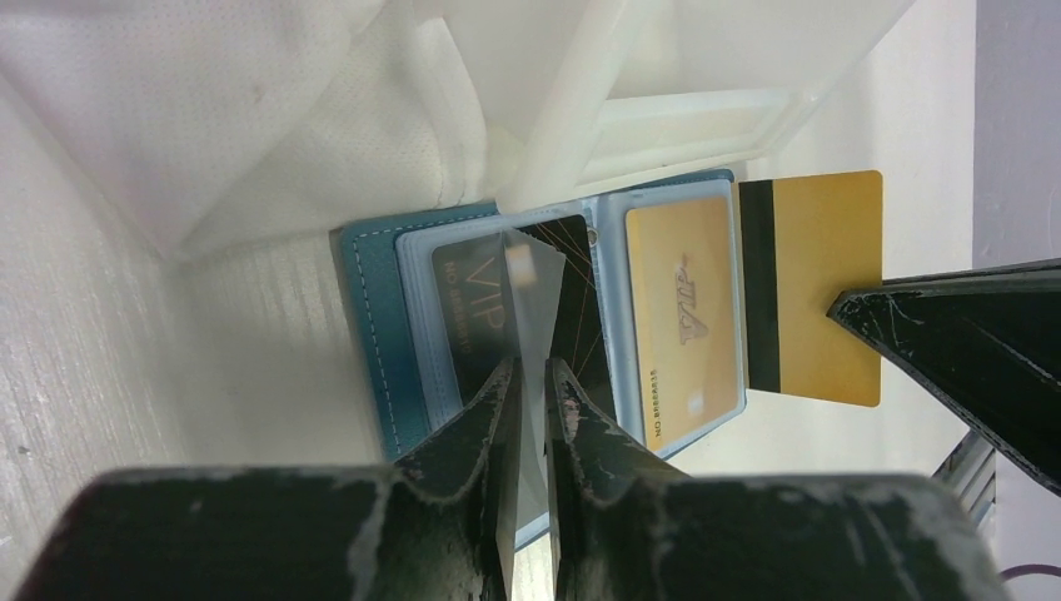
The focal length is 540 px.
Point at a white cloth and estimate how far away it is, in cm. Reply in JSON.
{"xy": [259, 119], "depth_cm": 10.2}
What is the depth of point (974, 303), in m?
0.164
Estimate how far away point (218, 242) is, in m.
0.110
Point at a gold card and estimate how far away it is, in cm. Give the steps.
Pixel: (676, 232)
Edges: (676, 203), (695, 430)
Size in pixels = √((695 - 676)² + (430 - 203)²) = 228 px
Real size ≈ 8.5 cm
Depth = focal length · real size / size in pixels = 540 · 8.5 / 228 = 20.1 cm
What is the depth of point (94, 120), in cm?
9.4
